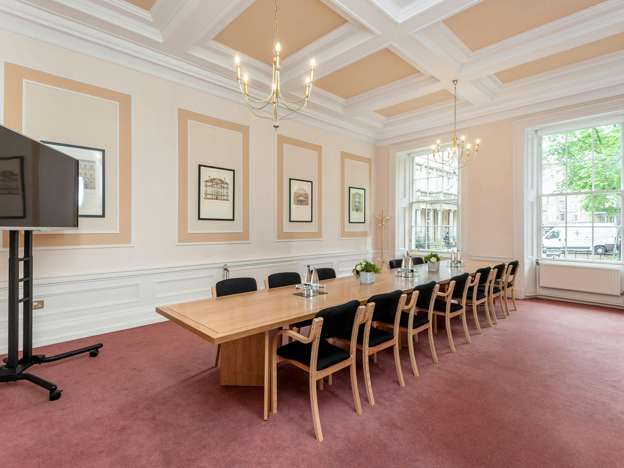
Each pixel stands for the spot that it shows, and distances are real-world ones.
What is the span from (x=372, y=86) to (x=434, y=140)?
2.19m

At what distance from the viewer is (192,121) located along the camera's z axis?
15.1 ft

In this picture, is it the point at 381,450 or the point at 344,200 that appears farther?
the point at 344,200

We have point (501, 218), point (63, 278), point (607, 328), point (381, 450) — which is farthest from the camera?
point (501, 218)

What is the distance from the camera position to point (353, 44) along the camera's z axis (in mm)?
4047

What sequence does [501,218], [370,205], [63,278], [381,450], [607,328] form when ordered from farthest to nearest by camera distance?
1. [370,205]
2. [501,218]
3. [607,328]
4. [63,278]
5. [381,450]

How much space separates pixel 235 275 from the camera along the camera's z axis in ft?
16.5

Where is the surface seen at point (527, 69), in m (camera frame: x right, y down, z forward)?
(3.30, -2.52, 4.94)

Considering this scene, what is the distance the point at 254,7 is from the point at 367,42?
54.7 inches

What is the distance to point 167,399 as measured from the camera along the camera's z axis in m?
2.41

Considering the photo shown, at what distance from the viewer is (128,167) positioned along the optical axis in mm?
4027

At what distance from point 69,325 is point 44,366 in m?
0.72

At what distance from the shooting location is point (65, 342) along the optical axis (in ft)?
11.7

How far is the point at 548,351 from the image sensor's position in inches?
134

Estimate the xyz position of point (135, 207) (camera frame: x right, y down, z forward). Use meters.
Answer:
(-2.24, -0.34, 4.09)

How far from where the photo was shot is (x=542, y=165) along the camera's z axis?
20.0ft

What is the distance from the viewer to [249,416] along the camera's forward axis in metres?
2.20

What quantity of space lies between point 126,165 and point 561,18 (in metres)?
5.45

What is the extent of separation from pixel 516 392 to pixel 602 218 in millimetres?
4654

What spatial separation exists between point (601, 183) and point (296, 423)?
21.0 ft

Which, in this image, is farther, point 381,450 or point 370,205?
point 370,205

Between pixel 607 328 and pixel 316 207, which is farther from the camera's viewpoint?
pixel 316 207

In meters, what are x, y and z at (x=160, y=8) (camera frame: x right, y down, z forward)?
(-1.65, -2.44, 3.50)
